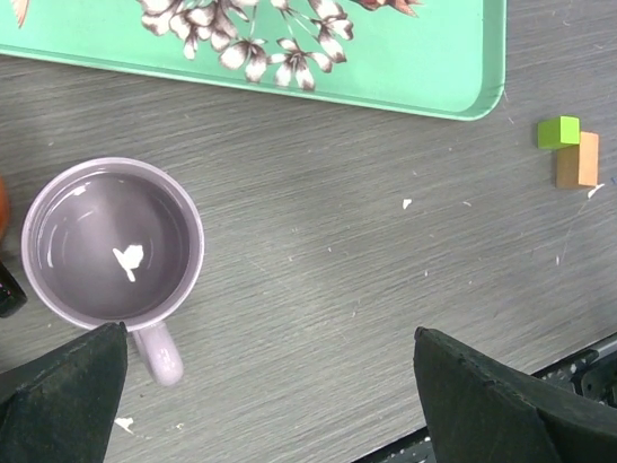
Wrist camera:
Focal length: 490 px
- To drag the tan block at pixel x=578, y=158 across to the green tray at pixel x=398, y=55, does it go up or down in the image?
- up
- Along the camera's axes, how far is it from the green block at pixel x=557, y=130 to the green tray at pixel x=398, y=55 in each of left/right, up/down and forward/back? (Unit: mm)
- left by 158 mm, up by 48 mm, back by 44 mm
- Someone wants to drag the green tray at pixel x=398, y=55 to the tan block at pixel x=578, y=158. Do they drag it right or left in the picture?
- right
